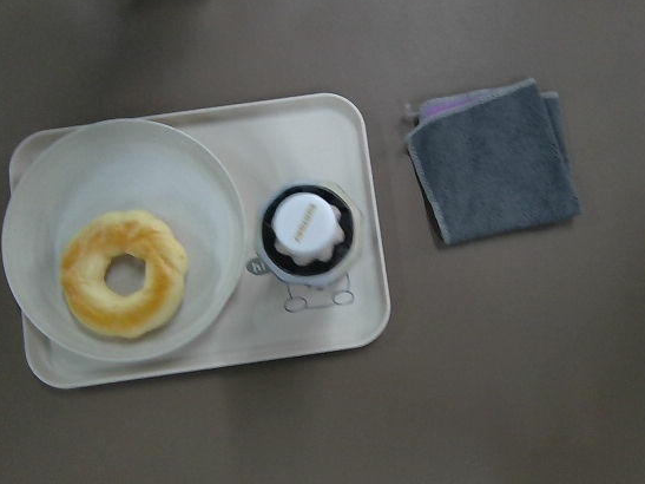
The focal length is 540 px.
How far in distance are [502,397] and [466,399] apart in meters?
0.032

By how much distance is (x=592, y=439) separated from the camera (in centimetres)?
46.4

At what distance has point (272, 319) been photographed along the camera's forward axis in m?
0.473

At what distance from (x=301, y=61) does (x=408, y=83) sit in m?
0.099

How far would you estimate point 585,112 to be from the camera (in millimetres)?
484

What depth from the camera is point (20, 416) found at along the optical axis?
473 mm

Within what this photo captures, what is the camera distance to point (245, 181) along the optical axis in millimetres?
482

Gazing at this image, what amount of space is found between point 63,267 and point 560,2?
49.4cm

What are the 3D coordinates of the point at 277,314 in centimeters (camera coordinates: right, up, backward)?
(-3.9, -6.3, -47.3)

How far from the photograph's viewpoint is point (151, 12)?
1.627ft

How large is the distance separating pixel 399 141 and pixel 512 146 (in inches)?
3.88

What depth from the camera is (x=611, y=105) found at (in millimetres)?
484

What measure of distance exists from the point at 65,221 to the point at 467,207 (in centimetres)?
34.9

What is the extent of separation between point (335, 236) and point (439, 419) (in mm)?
261

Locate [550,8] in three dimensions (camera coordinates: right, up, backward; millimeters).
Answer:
(208, 213, -491)

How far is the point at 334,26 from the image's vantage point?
0.493 m

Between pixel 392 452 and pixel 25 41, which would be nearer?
pixel 392 452

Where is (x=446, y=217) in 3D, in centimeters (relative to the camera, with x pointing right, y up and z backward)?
(10.6, 2.1, -46.5)

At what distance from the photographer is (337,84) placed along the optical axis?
1.604ft
